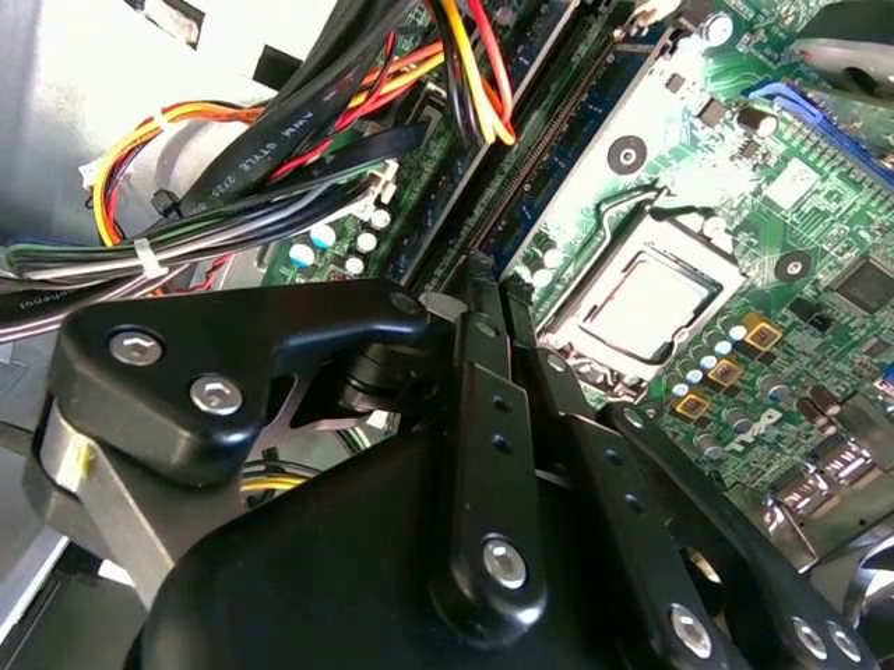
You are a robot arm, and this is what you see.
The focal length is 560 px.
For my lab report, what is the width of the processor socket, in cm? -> 5.5 centimetres.
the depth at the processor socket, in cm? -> 18.4 centimetres.
